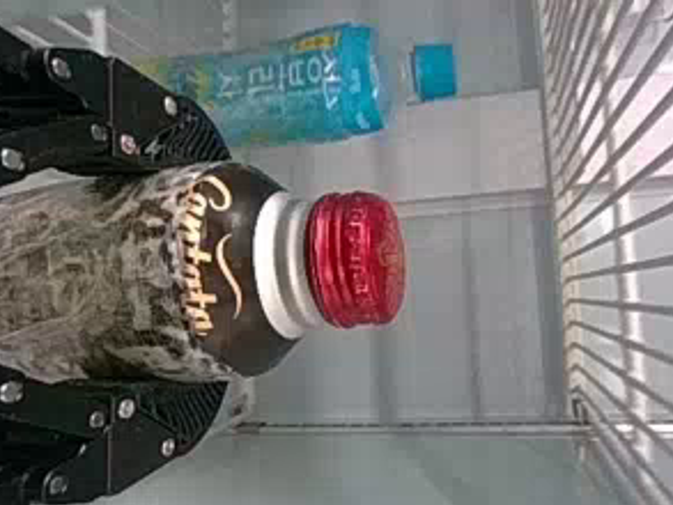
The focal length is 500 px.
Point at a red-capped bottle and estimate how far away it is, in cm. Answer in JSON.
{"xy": [166, 276], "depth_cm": 11.7}
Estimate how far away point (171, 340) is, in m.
0.122
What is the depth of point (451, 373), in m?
0.428
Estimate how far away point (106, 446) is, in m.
0.112
